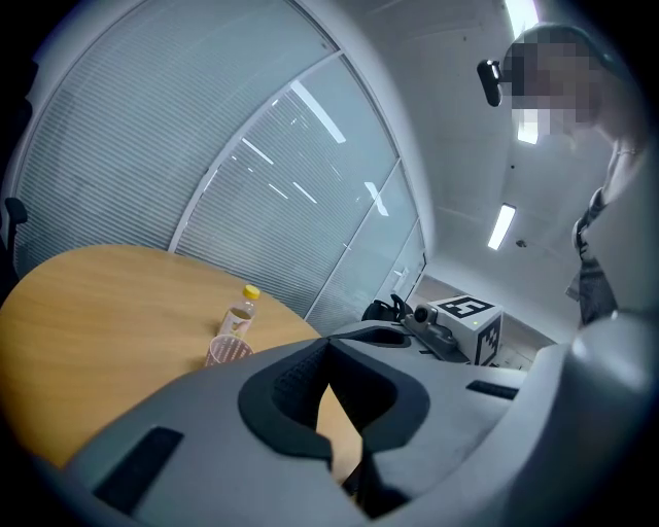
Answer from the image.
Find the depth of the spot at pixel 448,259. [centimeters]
about 316.9 cm
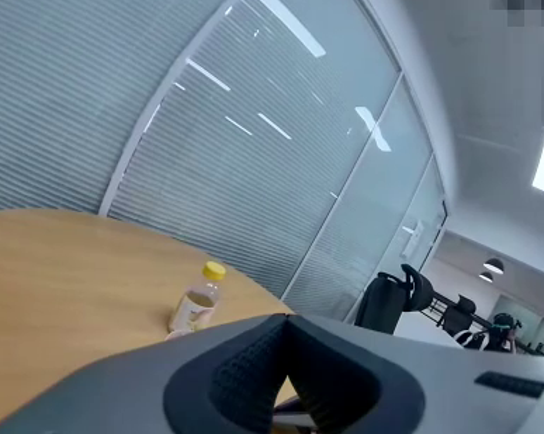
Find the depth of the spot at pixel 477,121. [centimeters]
about 191.0 cm
